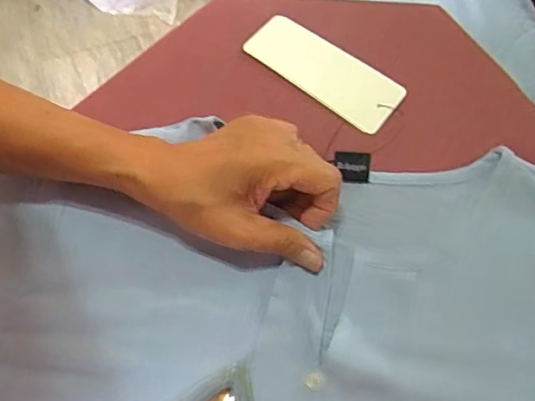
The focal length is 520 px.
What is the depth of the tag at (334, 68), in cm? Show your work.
Endpoints: (260, 27), (391, 114)
Real size ≈ 12.0 cm
Size in the image = √((391 − 260)² + (114 − 27)²) = 157 px
Depth = focal length × real size / size in the image = 520 × 12.0 / 157 = 39.7 cm
